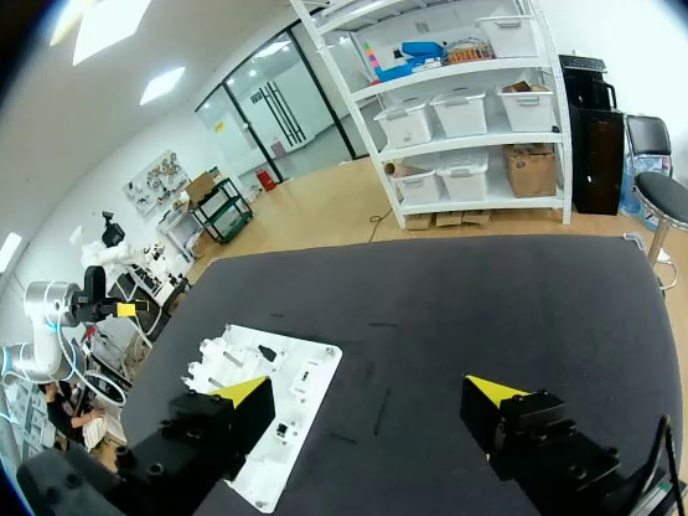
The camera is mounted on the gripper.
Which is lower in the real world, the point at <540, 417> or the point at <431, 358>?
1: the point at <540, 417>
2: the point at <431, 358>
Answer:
2: the point at <431, 358>
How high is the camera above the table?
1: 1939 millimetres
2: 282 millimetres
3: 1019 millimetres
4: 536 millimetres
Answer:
2: 282 millimetres
